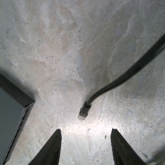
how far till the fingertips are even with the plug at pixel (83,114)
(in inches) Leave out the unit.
1.9
